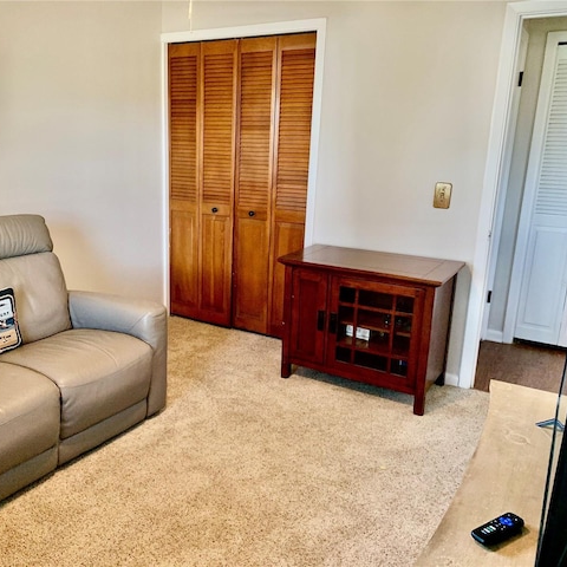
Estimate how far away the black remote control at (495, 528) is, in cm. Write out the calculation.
Edge pixels: (476, 542), (522, 518)
True size parallel to the image plane: about 12.0 cm
Size in the image = sqrt((522 - 476)^2 + (542 - 518)^2) = 52 px
Focal length: about 560 px
Depth = focal length * true size / size in the image = 560 * 12.0 / 52 = 129.2 cm
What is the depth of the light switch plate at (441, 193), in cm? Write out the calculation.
Edge pixels: (444, 182), (440, 209)
True size parallel to the image plane: about 15.6 cm
Size in the image = sqrt((444 - 440)^2 + (209 - 182)^2) = 27 px
Depth = focal length * true size / size in the image = 560 * 15.6 / 27 = 323.6 cm
